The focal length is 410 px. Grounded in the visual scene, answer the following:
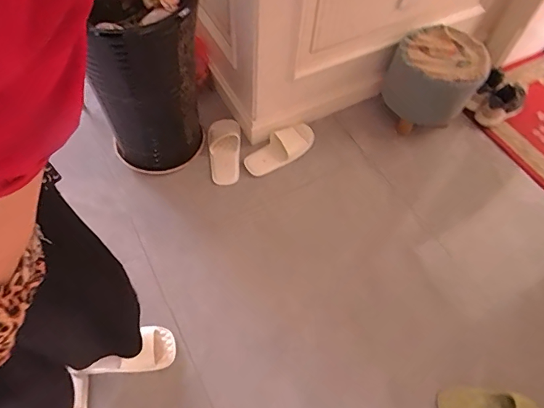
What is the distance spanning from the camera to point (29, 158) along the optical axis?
0.792 ft

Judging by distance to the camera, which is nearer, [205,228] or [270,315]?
[270,315]

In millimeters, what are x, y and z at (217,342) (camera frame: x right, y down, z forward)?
(-147, 374, 1118)

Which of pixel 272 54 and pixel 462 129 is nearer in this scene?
pixel 272 54

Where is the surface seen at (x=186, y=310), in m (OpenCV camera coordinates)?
(-0.239, 0.299, 1.163)

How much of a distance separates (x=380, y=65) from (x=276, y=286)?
852 mm

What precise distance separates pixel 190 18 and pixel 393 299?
95.3 centimetres

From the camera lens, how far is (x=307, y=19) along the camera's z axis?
119.7cm

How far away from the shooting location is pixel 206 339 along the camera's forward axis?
1119 millimetres

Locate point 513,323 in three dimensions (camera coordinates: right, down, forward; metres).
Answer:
(0.686, 0.339, 1.176)

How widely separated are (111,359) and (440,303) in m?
0.909

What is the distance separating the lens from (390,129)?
4.885ft

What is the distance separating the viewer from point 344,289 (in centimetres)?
122.9

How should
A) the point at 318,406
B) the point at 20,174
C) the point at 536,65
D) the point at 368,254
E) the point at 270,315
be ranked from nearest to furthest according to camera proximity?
the point at 20,174
the point at 318,406
the point at 270,315
the point at 368,254
the point at 536,65

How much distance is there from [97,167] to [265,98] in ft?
1.949

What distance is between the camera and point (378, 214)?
137.7 centimetres

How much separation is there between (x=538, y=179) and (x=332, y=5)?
93.1 centimetres

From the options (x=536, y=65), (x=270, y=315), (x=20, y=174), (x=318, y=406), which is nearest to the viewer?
(x=20, y=174)

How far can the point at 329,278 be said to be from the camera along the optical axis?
124.1 centimetres

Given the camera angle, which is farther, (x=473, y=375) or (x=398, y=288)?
(x=398, y=288)

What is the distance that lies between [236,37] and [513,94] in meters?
1.073

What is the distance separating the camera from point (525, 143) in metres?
1.497

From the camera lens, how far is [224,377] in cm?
106.7
